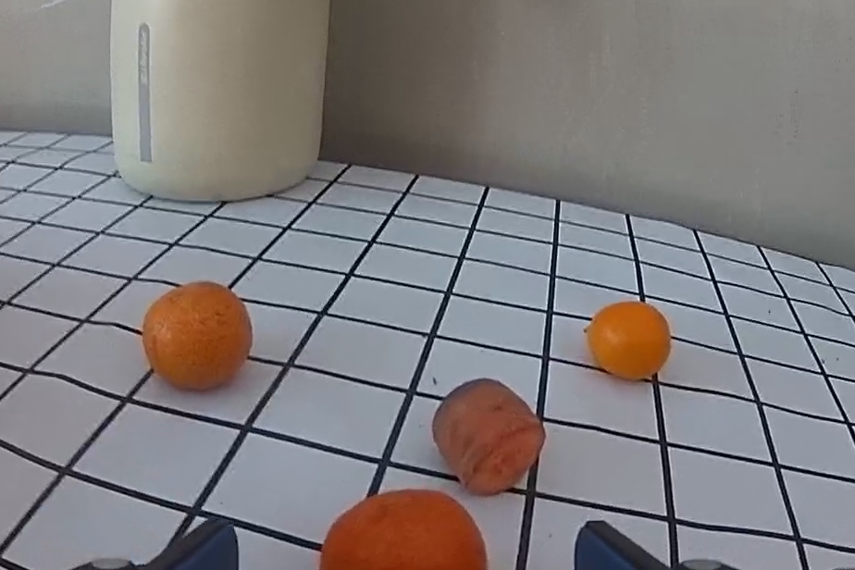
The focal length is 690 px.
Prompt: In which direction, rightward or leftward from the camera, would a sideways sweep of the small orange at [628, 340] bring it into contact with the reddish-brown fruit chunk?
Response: Leftward

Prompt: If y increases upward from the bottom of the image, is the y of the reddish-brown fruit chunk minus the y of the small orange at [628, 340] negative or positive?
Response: Negative

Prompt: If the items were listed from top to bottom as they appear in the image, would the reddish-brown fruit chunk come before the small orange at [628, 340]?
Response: No

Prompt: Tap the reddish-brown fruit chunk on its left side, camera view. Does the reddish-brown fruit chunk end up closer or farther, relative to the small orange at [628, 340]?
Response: Closer

